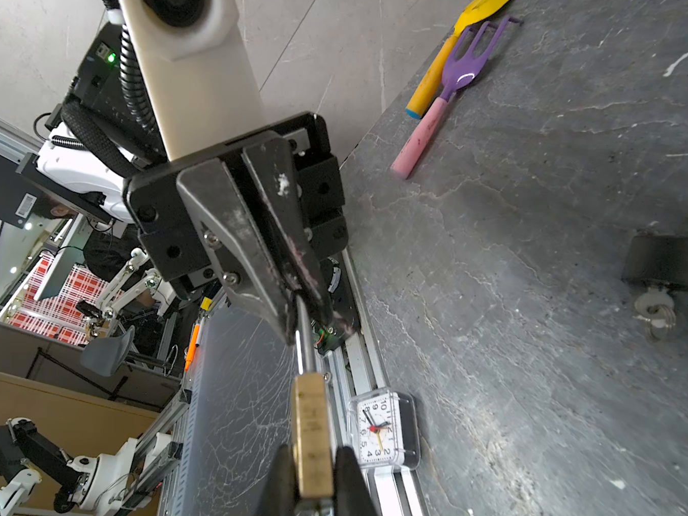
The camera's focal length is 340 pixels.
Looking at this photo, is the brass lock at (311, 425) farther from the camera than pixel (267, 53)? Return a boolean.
false
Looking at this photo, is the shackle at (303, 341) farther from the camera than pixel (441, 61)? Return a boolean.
false
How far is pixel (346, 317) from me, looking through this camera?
approximately 0.421 m
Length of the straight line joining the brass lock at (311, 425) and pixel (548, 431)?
approximately 0.216 m
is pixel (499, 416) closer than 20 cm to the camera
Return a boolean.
false
